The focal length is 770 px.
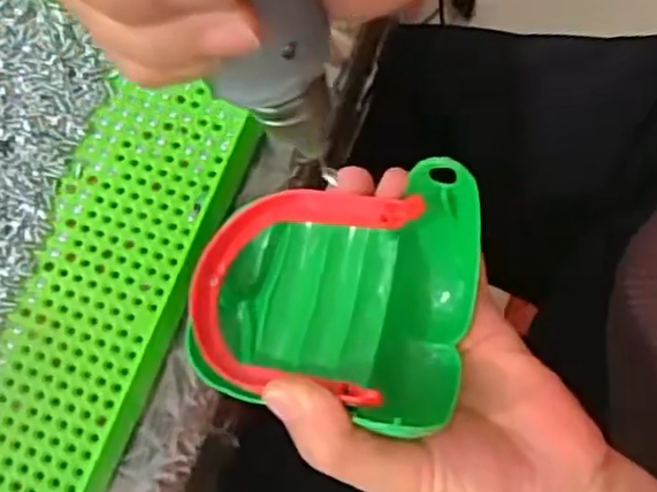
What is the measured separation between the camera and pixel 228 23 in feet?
0.511

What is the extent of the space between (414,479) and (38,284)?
174 millimetres

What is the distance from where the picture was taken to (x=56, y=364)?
309mm

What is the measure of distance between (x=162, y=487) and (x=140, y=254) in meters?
0.096

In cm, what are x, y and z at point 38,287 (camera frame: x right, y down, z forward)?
(-12.1, 1.8, 31.8)

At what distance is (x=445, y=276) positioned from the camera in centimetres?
28.1

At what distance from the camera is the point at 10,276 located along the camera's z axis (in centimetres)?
31.7

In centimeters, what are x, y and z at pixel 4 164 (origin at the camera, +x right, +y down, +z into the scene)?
(-14.0, -3.5, 32.7)

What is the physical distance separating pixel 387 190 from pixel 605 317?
1.068ft

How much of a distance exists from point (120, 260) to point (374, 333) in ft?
0.384

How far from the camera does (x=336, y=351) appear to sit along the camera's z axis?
0.274 m

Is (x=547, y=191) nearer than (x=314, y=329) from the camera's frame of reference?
No

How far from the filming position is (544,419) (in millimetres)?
275

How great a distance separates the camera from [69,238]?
325 mm

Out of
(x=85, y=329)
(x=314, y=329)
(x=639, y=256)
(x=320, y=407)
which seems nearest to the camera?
(x=320, y=407)

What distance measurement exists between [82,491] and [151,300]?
79mm

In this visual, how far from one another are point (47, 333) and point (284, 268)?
105mm

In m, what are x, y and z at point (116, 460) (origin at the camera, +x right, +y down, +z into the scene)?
(-0.085, 0.086, 0.307)

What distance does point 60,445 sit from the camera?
0.300 meters

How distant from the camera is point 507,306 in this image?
0.553 meters

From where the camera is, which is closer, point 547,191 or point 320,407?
point 320,407

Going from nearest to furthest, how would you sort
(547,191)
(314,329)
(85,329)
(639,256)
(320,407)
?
(320,407), (314,329), (85,329), (639,256), (547,191)

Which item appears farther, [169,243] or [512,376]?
[169,243]
